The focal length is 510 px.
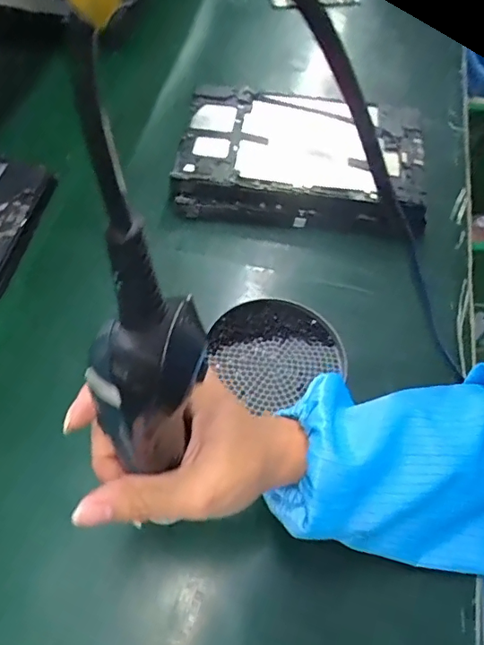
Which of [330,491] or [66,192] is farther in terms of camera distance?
[66,192]

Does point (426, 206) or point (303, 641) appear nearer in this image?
point (303, 641)

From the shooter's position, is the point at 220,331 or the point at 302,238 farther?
the point at 302,238

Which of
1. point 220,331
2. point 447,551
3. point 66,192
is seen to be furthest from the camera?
point 66,192

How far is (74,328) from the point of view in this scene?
475mm

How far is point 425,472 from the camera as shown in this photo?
29.7 centimetres

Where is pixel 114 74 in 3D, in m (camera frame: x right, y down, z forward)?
(-0.180, -0.350, 0.720)

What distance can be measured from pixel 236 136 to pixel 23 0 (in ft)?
1.392

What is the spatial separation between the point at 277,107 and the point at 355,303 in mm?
211

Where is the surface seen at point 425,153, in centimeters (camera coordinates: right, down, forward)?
(17.7, -16.3, 49.3)

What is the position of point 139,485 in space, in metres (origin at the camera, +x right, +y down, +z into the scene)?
(-0.047, 0.074, 0.232)

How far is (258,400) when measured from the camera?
392 mm

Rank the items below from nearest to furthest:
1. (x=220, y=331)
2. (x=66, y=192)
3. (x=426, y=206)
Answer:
(x=220, y=331) < (x=426, y=206) < (x=66, y=192)

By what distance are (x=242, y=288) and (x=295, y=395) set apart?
11.7 cm

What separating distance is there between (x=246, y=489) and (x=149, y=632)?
25.0 cm

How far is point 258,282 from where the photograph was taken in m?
0.456

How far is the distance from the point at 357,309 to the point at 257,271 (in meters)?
0.094

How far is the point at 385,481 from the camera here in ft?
0.948

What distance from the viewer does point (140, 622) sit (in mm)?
421

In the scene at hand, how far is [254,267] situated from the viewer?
1.519 feet

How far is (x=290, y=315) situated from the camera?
0.422 meters

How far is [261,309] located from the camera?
1.380ft

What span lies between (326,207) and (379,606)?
0.322 m
